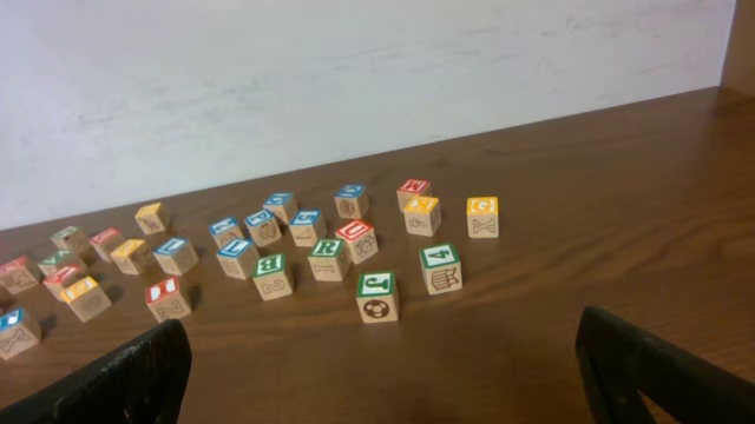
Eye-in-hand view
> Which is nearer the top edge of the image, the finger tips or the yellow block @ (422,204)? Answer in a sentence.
The yellow block @ (422,204) is closer to the top edge than the finger tips.
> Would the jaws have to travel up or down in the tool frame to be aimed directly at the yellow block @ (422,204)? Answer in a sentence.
It's down.
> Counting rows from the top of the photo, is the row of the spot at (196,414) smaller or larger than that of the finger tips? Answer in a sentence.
The row number is larger for the spot at (196,414).
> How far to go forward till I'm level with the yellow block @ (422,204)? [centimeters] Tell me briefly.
Close to 30.2 centimeters.
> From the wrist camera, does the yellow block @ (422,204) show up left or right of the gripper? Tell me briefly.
Right, judging by the image.
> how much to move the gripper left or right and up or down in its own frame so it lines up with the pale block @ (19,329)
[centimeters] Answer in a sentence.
It's 34.5 centimeters left and 18.7 centimeters down.
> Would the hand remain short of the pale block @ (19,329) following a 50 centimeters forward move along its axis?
no
